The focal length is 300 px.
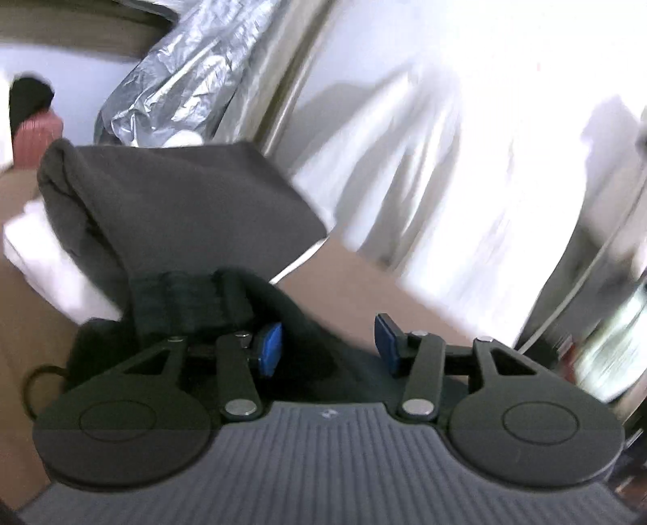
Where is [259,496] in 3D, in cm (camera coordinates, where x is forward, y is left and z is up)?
(4.2, 1.2, -4.1)

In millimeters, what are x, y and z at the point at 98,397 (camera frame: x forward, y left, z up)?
(58, 61, -35)

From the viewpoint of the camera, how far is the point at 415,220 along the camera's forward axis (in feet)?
2.12

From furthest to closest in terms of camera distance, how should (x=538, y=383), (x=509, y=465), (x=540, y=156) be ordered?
(x=540, y=156)
(x=538, y=383)
(x=509, y=465)

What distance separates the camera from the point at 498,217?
0.61m

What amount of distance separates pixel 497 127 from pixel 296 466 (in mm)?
777

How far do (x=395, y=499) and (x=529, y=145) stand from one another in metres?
0.80

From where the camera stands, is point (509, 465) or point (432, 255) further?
point (432, 255)

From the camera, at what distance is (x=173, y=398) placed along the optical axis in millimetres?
64

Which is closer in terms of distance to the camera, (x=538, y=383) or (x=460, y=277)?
(x=538, y=383)

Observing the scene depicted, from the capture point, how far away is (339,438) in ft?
0.19

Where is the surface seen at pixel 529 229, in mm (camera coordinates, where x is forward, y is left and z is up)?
(606, -486, 96)

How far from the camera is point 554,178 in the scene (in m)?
0.58

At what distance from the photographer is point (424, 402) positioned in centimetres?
6.6

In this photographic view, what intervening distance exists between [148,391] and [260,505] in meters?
0.04

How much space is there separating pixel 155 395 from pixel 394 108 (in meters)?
0.77

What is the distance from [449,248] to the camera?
63.4 cm

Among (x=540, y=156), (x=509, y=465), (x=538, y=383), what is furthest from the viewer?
(x=540, y=156)

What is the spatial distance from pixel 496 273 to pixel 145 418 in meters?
0.73

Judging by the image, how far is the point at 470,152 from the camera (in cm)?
59.4

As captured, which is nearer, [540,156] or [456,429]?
[456,429]

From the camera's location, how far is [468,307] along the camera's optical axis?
0.66 m

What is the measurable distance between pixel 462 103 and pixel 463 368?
0.72 m
